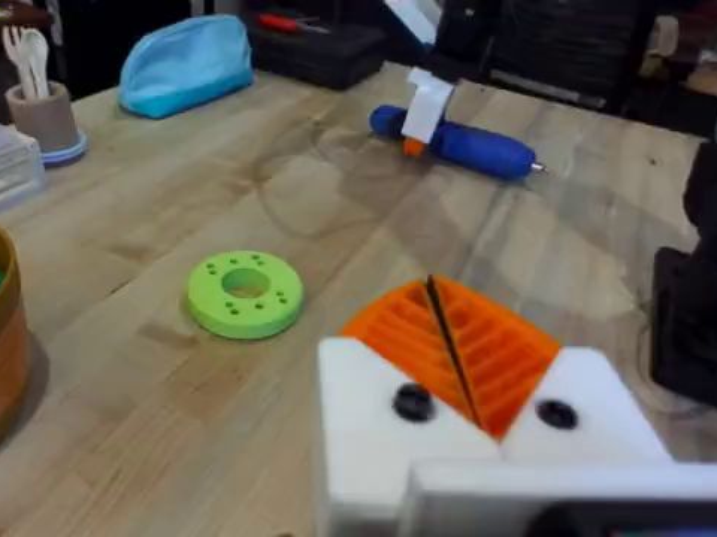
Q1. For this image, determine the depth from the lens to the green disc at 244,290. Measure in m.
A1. Roughly 0.432 meters.

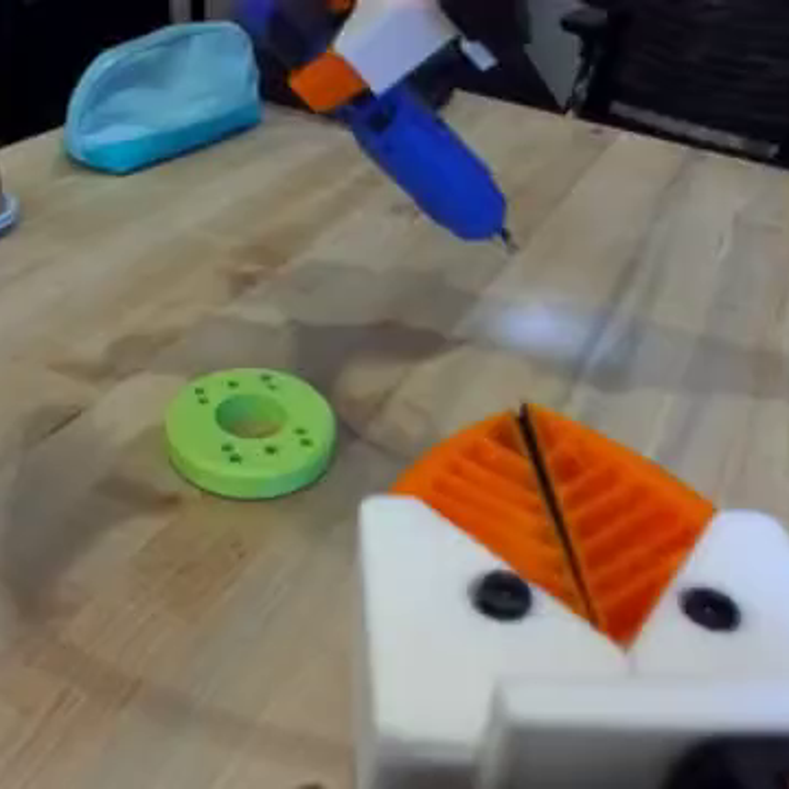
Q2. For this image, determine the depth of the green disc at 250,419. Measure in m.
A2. Roughly 0.434 meters.

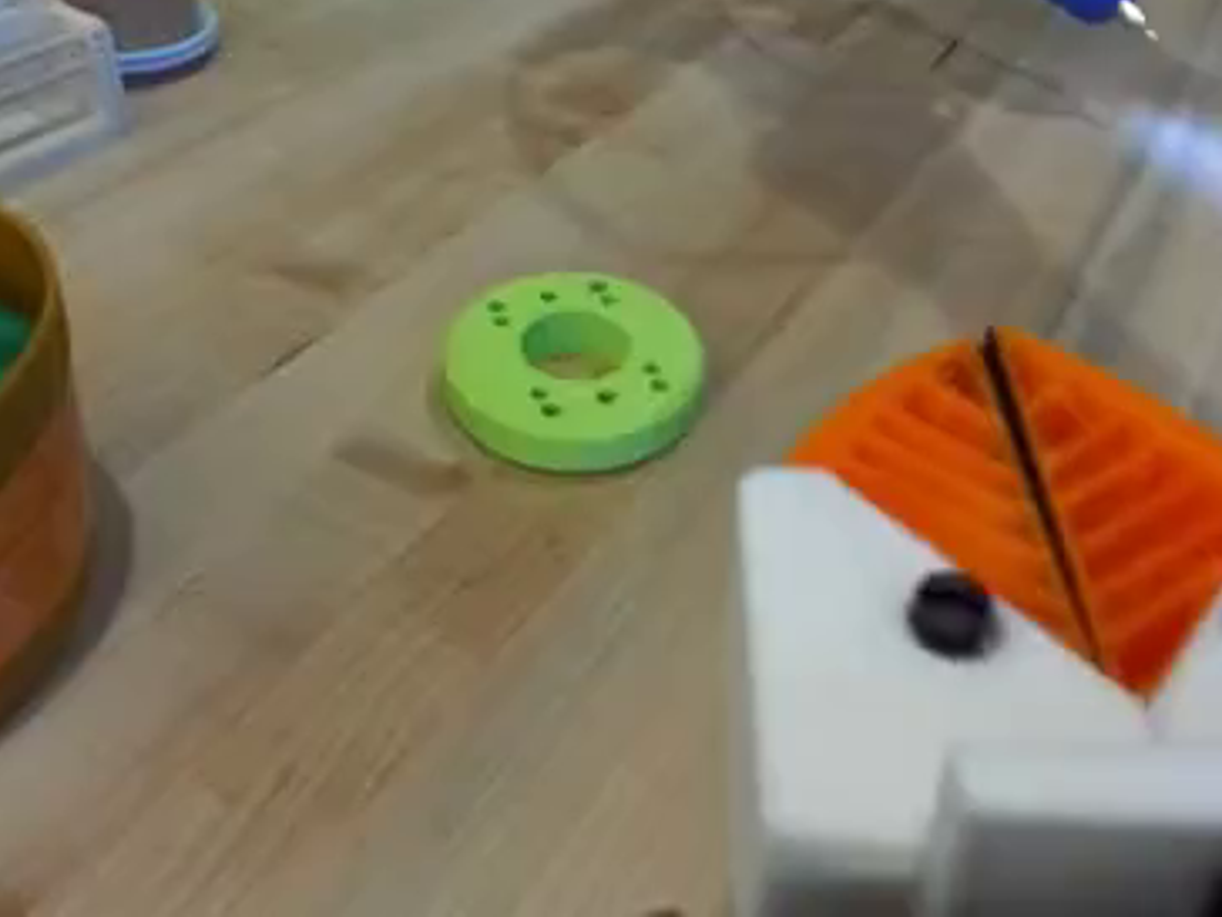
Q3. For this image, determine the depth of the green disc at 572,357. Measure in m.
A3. Roughly 0.433 meters.

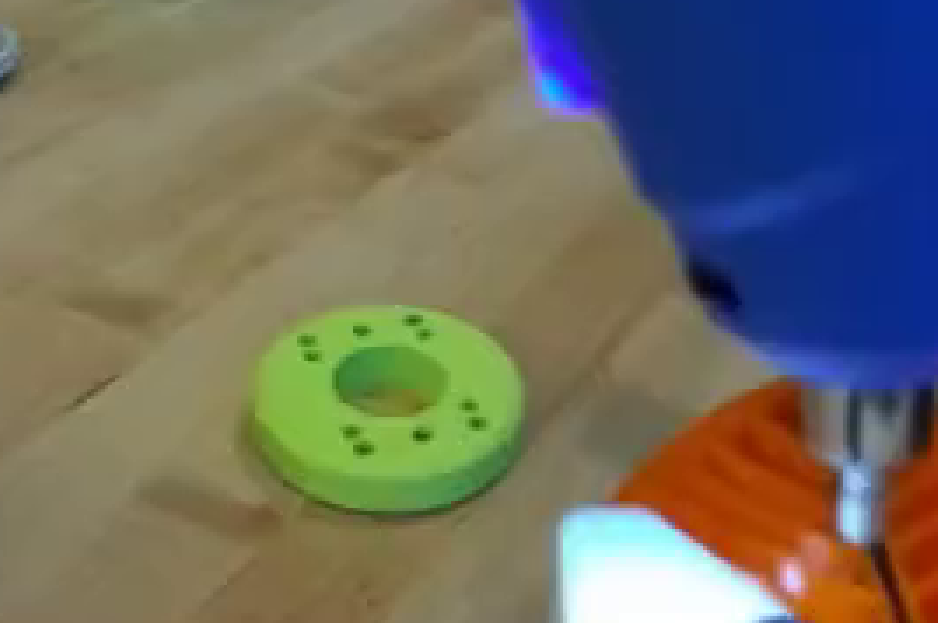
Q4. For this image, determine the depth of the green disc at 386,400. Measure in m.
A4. Roughly 0.431 meters.

